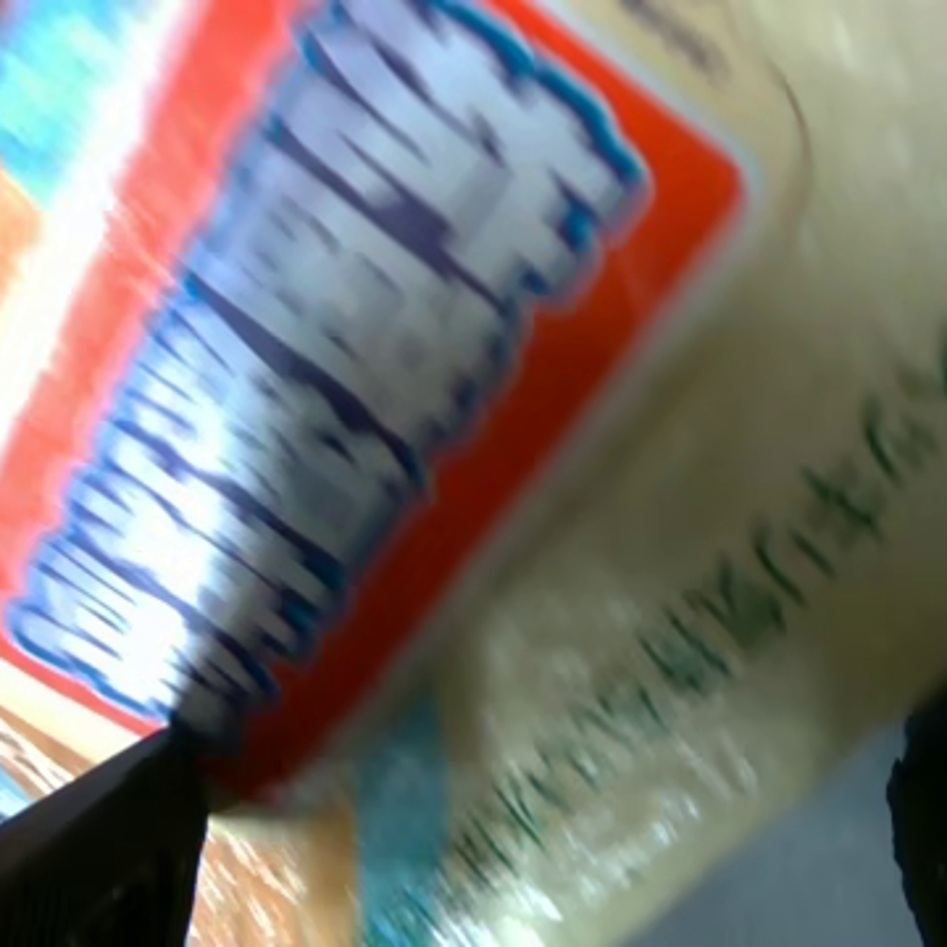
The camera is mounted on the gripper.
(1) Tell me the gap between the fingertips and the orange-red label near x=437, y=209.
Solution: Approximately 62 mm.
